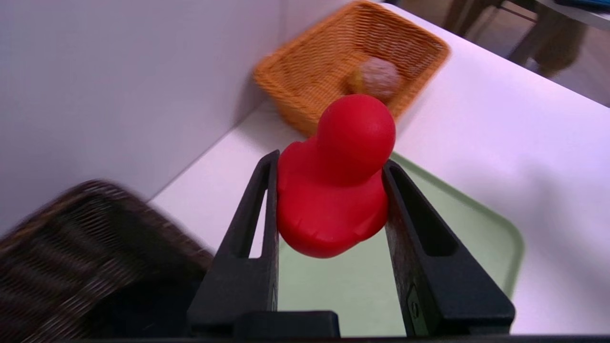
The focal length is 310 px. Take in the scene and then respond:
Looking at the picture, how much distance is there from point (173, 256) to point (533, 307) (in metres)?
0.43

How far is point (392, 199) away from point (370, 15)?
22.36 inches

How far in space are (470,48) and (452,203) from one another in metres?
0.41

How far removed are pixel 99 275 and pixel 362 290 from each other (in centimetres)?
29.4

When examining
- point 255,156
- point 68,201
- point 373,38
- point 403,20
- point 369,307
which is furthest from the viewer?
point 373,38

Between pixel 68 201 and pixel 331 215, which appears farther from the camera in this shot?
pixel 68 201

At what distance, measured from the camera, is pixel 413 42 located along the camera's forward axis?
1.766ft

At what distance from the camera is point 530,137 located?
52.9 cm

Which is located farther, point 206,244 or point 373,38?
point 373,38

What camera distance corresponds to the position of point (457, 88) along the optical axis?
57.9 centimetres

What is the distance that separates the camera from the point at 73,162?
268 mm

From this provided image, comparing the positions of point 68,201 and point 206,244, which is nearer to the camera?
point 68,201

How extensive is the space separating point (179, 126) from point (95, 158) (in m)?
0.10

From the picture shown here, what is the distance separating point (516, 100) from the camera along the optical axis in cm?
57.8

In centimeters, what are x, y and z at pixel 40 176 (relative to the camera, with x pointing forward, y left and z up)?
(24.9, 21.7, -0.2)

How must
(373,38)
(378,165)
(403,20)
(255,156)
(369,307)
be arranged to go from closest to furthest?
(378,165) → (369,307) → (255,156) → (403,20) → (373,38)

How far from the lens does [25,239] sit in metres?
0.25

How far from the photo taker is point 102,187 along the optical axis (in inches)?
11.28

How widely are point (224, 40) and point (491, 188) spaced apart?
1.402ft

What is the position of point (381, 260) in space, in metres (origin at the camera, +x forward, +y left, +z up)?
(0.385, -0.097, -0.109)

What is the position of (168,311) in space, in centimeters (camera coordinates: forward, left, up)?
(31.1, 13.9, -14.0)

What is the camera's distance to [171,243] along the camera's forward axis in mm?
280

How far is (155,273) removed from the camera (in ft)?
1.11
